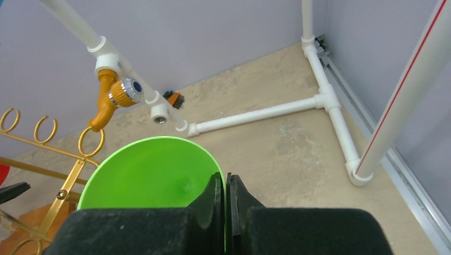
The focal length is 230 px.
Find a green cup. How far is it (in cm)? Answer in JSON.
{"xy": [154, 175], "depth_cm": 15.4}
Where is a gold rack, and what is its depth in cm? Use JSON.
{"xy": [66, 195], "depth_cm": 22.6}
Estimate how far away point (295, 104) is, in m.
0.55
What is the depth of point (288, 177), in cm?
49.9
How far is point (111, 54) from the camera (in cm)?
36.4
